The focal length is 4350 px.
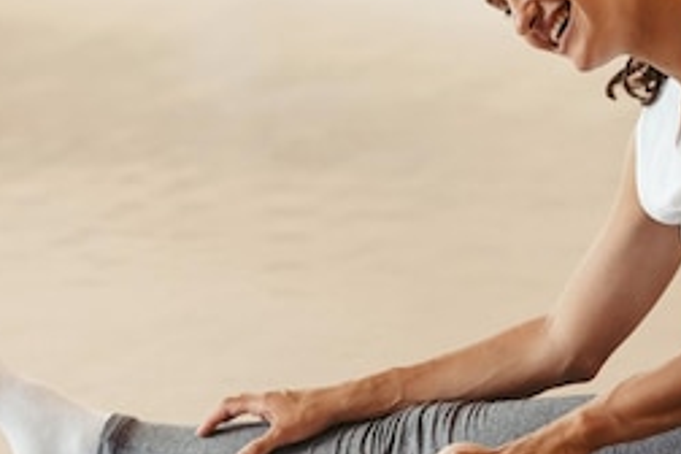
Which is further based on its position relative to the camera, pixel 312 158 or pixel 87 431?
pixel 312 158

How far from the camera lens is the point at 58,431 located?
5480mm

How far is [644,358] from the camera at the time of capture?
6536mm

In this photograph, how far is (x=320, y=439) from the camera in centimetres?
537

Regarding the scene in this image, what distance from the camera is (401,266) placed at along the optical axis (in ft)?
23.7

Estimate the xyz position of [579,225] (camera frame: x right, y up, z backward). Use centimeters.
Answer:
(42, 0, -769)

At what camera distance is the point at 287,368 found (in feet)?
21.0

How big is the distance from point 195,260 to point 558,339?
201 cm

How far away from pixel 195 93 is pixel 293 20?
3.49 ft

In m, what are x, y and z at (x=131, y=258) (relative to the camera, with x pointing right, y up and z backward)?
(-0.35, -0.05, -7.32)

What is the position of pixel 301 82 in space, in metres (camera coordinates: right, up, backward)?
(-0.08, 0.31, -9.29)

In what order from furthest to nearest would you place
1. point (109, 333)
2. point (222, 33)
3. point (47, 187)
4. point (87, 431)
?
point (222, 33)
point (47, 187)
point (109, 333)
point (87, 431)

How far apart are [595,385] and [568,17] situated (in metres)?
1.83

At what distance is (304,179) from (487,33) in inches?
79.3

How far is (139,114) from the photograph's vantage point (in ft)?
29.1

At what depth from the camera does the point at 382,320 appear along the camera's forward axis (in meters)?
6.74

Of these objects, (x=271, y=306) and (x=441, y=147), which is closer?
(x=271, y=306)

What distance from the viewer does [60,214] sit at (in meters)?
7.73

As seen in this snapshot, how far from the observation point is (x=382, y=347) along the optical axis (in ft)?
21.4

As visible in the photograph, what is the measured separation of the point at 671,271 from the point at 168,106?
3.79 meters

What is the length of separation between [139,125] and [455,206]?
112 centimetres

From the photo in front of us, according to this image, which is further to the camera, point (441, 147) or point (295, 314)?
point (441, 147)

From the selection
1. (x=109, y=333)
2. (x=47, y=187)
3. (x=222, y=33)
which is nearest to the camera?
(x=109, y=333)
